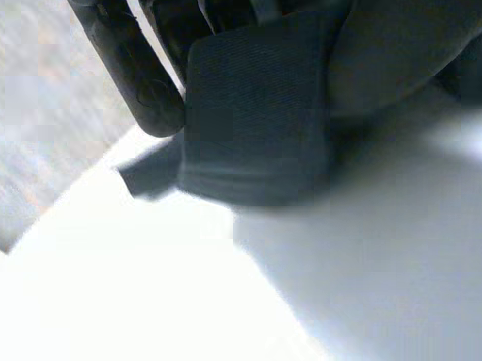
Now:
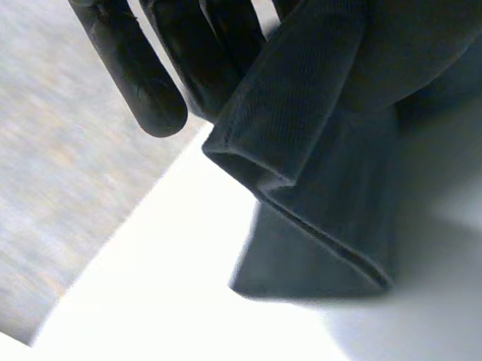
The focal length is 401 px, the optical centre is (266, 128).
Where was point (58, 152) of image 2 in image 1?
[48, 69]
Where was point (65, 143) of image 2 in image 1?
[56, 62]
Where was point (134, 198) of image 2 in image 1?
[122, 127]
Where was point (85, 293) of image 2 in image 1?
[62, 211]
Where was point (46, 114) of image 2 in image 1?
[38, 29]
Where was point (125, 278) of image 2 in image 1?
[98, 198]
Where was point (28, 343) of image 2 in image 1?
[7, 252]
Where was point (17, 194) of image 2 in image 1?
[4, 107]
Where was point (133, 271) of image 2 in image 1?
[106, 191]
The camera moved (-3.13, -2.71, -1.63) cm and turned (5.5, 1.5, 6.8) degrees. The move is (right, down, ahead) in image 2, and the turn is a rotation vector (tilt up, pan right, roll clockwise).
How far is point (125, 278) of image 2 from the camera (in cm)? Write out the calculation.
Same point in image 1: (98, 198)
Lens distortion: small
With the camera's turn undone = (98, 198) rotated by (-5.5, -1.5, -6.8) degrees = (93, 260)
Shift in x = 93 - 125 = -32 px
Pixels from centre = 93 - 266 = -173 px
Depth = (focal length · move right - pixels from centre · move ahead) / shift = (401 · (-3.13) - (-173) · (-1.63)) / (-32) = (-1255.13 - 281.99) / (-32) = -1537.12 / (-32) = 48.0 cm
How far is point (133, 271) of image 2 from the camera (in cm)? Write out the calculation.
Same point in image 1: (106, 191)
Lens distortion: small
With the camera's turn undone = (106, 191) rotated by (-5.5, -1.5, -6.8) degrees = (101, 252)
Shift in x = 101 - 133 = -32 px
Pixels from centre = 101 - 266 = -165 px
Depth = (focal length · move right - pixels from centre · move ahead) / shift = (401 · (-3.13) - (-165) · (-1.63)) / (-32) = (-1255.13 - 268.95) / (-32) = -1524.08 / (-32) = 47.6 cm
